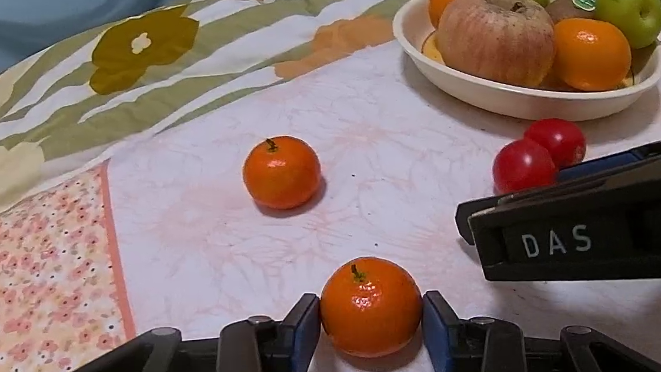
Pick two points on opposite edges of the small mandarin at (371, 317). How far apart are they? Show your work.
Actual size ~ 3.5 cm
Opposite edges: (371, 256), (371, 358)
Size in the image = 358 - 256 = 102 px
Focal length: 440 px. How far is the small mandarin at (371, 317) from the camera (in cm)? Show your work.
Depth = focal length * actual size / size in the image = 440 * 3.5 / 102 = 15.1 cm
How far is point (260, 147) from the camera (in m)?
0.21
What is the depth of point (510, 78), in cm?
22.7
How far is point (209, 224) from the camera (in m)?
0.22
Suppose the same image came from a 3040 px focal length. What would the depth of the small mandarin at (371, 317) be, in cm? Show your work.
Depth = focal length * actual size / size in the image = 3040 * 3.5 / 102 = 104.3 cm
